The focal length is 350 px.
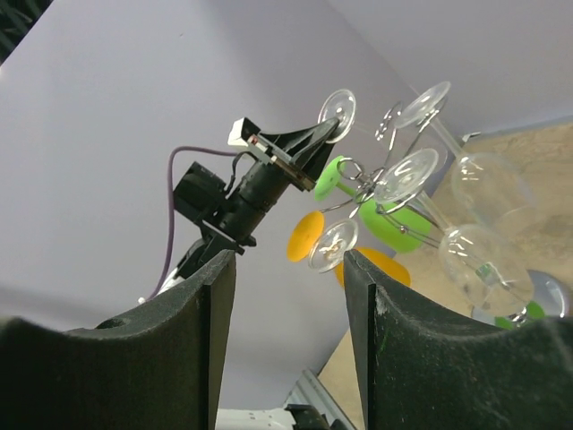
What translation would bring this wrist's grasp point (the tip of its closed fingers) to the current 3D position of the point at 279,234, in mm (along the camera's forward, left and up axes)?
(681, 29, -18)

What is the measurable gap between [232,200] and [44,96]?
524 mm

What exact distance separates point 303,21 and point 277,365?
82.2cm

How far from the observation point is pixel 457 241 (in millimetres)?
338

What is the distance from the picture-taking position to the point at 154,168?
30.00 inches

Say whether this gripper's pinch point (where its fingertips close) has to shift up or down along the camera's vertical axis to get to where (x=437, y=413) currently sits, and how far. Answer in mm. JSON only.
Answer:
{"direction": "down", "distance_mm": 18}

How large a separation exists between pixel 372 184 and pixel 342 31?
23.51 inches

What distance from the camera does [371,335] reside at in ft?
0.32

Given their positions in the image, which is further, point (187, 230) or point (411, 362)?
point (187, 230)

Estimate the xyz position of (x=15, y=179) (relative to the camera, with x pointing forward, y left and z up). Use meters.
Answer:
(0.702, 0.560, 0.081)

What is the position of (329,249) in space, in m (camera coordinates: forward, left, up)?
(0.361, -0.037, -0.030)

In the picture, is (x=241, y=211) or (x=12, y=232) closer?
(x=241, y=211)

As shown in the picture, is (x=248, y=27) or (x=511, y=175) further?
(x=248, y=27)

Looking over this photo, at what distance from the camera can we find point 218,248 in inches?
18.20

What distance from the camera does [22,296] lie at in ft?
2.38

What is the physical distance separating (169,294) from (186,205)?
38.1 centimetres

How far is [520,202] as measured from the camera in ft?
1.23

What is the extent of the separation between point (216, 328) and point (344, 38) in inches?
34.84

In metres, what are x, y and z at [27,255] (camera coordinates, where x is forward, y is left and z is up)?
(0.720, 0.550, -0.075)

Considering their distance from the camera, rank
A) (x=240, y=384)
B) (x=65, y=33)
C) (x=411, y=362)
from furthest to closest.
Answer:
(x=240, y=384), (x=65, y=33), (x=411, y=362)

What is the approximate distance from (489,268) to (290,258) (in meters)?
0.23

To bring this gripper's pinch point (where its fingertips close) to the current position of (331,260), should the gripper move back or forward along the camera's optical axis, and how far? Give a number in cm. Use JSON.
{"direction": "forward", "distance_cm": 19.5}

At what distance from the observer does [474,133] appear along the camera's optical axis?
2.996ft

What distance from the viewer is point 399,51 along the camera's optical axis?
0.83 meters

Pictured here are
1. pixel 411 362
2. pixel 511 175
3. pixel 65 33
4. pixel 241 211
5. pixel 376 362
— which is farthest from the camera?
pixel 65 33

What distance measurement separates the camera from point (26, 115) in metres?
0.69

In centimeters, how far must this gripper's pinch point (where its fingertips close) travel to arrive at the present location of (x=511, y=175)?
33.5
